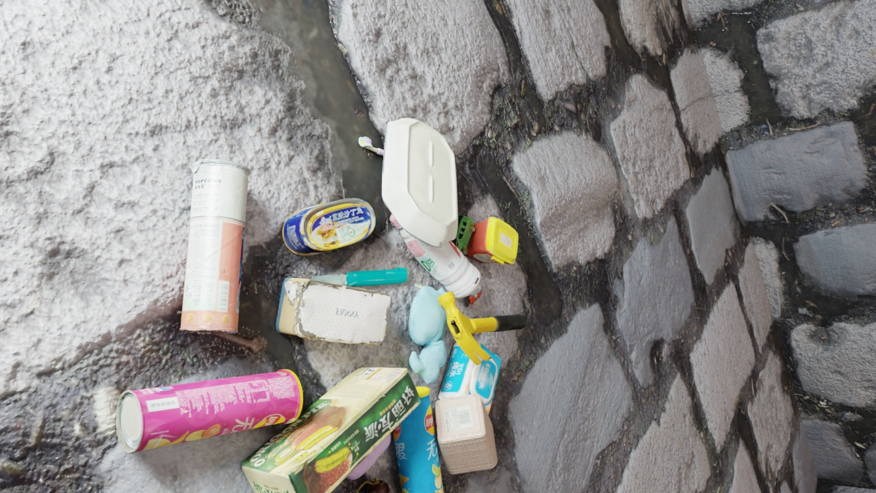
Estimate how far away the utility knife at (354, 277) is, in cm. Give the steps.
Edges: (313, 280), (408, 272)
Actual size across the view ≈ 15.4 cm
Apparent size = sqrt((408 - 313)^2 + (280 - 272)^2) = 95 px
Focal length ≈ 630 px
Distance = focal length * actual size / apparent size = 630 * 15.4 / 95 = 102.1 cm
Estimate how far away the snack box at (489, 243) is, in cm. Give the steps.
Edges: (467, 246), (518, 246)
Actual size across the view ≈ 9.8 cm
Apparent size = 518 - 467 = 51 px
Distance = focal length * actual size / apparent size = 630 * 9.8 / 51 = 121.1 cm
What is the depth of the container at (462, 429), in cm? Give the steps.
Edges: (460, 396), (470, 472)
Actual size across the view ≈ 12.7 cm
Apparent size = sqrt((470 - 460)^2 + (472 - 396)^2) = 77 px
Distance = focal length * actual size / apparent size = 630 * 12.7 / 77 = 103.9 cm
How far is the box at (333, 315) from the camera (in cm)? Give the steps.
Edges: (278, 305), (387, 324)
Actual size across the view ≈ 16.4 cm
Apparent size = sqrt((387 - 278)^2 + (324 - 305)^2) = 111 px
Distance = focal length * actual size / apparent size = 630 * 16.4 / 111 = 93.1 cm
